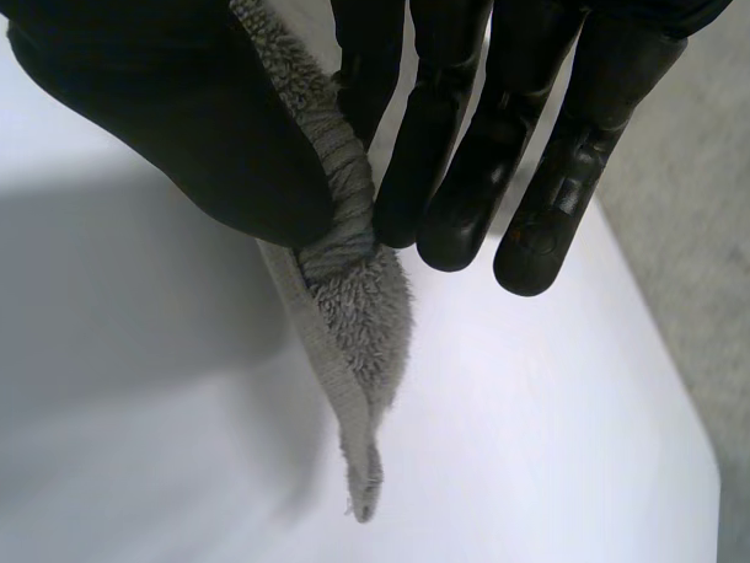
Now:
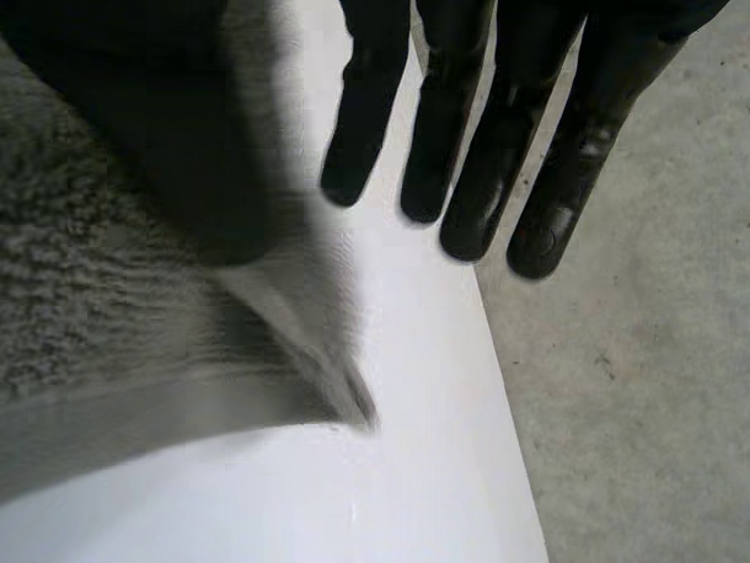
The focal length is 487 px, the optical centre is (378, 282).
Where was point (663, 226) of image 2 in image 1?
out of view
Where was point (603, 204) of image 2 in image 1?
[712, 112]
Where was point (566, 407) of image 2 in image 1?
[705, 304]
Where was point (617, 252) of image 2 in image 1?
[735, 153]
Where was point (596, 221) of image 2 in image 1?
[708, 130]
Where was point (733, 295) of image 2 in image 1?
out of view
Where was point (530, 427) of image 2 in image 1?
[672, 327]
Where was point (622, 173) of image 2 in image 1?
[729, 78]
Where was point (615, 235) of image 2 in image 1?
[730, 138]
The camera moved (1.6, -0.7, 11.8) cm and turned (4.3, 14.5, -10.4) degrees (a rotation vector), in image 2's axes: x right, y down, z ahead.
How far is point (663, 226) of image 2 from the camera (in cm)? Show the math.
Same point in image 1: out of view, so can't triangulate
Depth by eye ≈ 46.7 cm
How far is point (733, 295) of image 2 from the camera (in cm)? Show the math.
Same point in image 1: out of view, so can't triangulate
Depth by eye ≈ 45.0 cm
